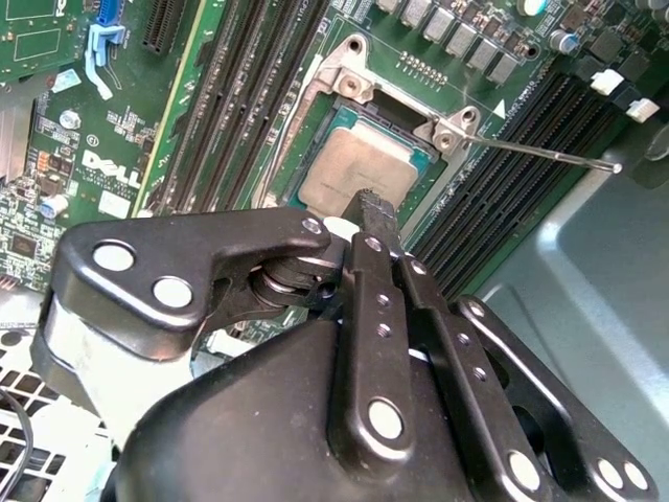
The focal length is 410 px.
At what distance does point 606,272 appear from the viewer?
0.165 metres

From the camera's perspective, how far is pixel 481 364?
90mm

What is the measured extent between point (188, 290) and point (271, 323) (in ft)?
0.555

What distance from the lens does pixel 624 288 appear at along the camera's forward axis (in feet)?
0.509

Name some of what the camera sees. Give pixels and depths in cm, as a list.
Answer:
- cpu (349, 174): 17.9 cm

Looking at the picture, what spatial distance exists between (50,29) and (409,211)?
0.150 metres

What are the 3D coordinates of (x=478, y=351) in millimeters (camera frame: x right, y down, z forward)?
(33, 23, 94)

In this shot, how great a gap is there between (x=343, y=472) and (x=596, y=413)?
0.124 m

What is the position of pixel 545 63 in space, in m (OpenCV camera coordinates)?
(0.084, -0.074, 0.163)

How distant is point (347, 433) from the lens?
0.060 meters

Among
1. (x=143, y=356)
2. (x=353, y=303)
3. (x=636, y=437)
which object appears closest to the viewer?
(x=143, y=356)

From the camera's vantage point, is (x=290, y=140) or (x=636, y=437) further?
(x=290, y=140)

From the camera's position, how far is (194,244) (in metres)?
0.083

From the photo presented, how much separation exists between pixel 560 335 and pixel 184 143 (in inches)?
6.95

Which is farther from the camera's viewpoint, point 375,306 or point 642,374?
point 642,374

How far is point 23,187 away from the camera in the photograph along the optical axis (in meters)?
0.192

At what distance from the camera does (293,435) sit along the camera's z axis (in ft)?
0.200

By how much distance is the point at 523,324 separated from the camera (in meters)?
0.189
